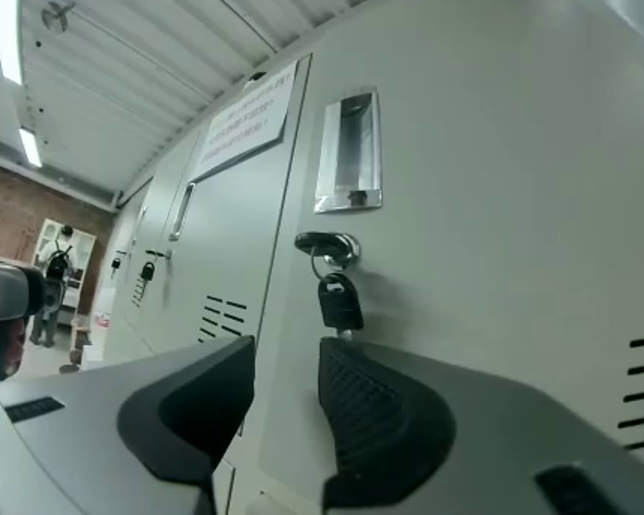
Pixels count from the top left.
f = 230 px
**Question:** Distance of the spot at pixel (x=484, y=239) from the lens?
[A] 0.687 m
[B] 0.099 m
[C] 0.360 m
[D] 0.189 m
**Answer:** [B] 0.099 m

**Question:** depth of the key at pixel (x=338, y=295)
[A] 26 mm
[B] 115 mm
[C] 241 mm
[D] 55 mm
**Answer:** [B] 115 mm

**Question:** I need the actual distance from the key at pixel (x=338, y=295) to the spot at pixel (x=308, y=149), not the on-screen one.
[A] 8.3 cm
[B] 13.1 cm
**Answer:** [B] 13.1 cm

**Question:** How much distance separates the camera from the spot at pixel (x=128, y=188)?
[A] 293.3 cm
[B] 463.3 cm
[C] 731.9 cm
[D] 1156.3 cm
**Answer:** [A] 293.3 cm

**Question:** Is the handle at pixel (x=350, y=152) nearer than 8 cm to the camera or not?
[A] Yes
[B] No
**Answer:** [B] No

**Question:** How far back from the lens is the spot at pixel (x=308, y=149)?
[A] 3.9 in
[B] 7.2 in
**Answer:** [B] 7.2 in

